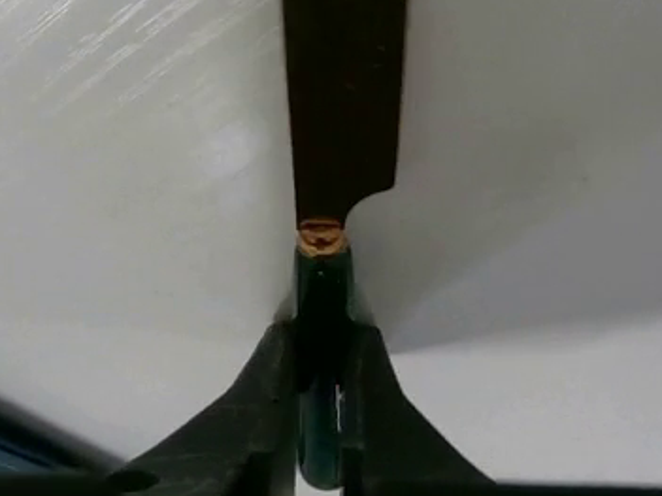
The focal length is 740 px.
3D dist the spot at pixel x=266, y=253 to the spot at pixel x=566, y=474: 104 millimetres
distance from camera to the spot at pixel x=610, y=6: 93 millimetres
depth at the spot at pixel x=423, y=142: 111 millimetres
the spot at pixel x=566, y=474 z distance from camera: 184 millimetres
viewer distance to the spot at pixel x=266, y=253: 131 millimetres
range the spot at pixel x=610, y=6 to the spot at pixel x=423, y=142: 32 millimetres
